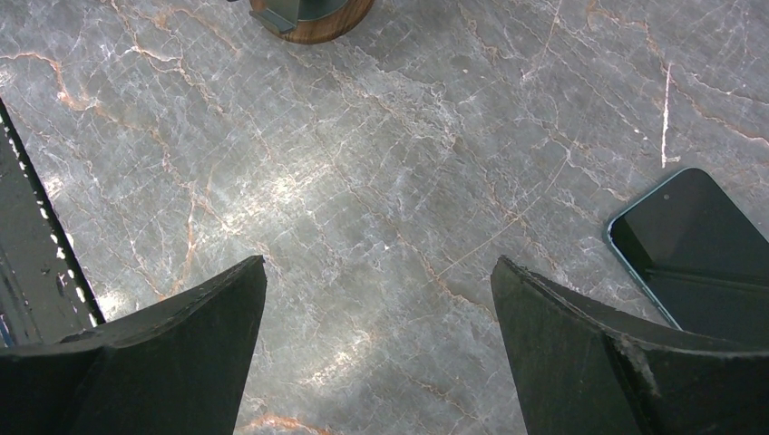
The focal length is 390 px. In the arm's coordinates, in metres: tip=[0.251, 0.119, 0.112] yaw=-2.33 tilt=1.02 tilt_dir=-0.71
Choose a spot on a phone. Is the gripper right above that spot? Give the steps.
Phone: at (690, 246)
Spot straight below the gripper: (392, 265)
Error right in the image ≈ 0.175 m
Error up in the image ≈ 0.010 m
Image right, in the arm's axes = (cos(yaw), sin(yaw)) = (cos(-2.33), sin(-2.33)) = (-0.688, -0.725)
Image up, in the arm's axes = (-sin(yaw), cos(yaw)) = (0.725, -0.688)
Move = error right × image right + error up × image up = 0.175 × (-0.688, -0.725) + 0.010 × (0.725, -0.688) = (-0.113, -0.134) m
Target = tip + move = (0.251, 0.119) + (-0.113, -0.134) = (0.138, -0.015) m
Length of the move = √((-0.113)² + (-0.134)²) = 0.175 m
Lined up (within 0.02 m)? 0.175 ≥ 0.02, so no
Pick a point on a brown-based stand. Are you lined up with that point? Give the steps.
Brown-based stand: at (318, 31)
Spot straight below the gripper: (392, 265)
Error right in the image ≈ -0.050 m
Error up in the image ≈ 0.159 m
Image right, in the arm's axes = (cos(yaw), sin(yaw)) = (cos(-2.33), sin(-2.33)) = (-0.688, -0.725)
Image up, in the arm's axes = (-sin(yaw), cos(yaw)) = (0.725, -0.688)
Move = error right × image right + error up × image up = -0.050 × (-0.688, -0.725) + 0.159 × (0.725, -0.688) = (0.150, -0.073) m
Target = tip + move = (0.251, 0.119) + (0.150, -0.073) = (0.401, 0.046) m
Length of the move = √(0.150² + (-0.073)²) = 0.167 m
Lined up (within 0.02 m)? 0.167 ≥ 0.02, so no
